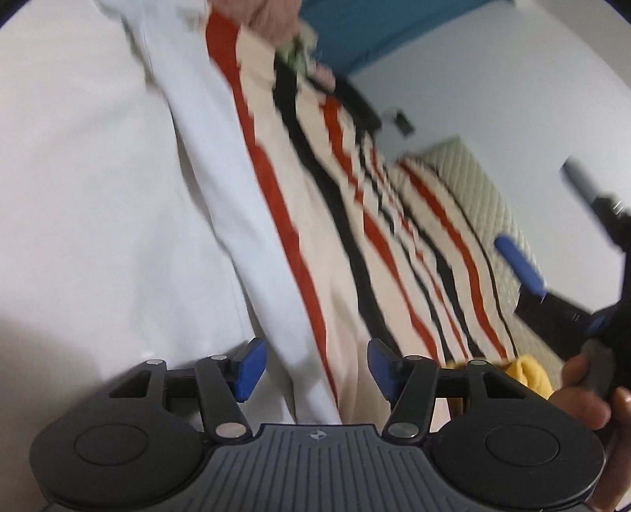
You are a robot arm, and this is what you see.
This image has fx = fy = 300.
From where the picture was taken, the spot at (157, 262) is about 126 millimetres away.
The camera sees the spot at (284, 144) at a depth of 433 millimetres.
In terms of distance to the camera, between the spot at (528, 241) and the spot at (325, 80) the larger belongs to the spot at (325, 80).
From the lens, the spot at (273, 187) is about 300 millimetres away.
The spot at (436, 95) and the spot at (292, 156) differ in depth, and the closer of them is the spot at (292, 156).
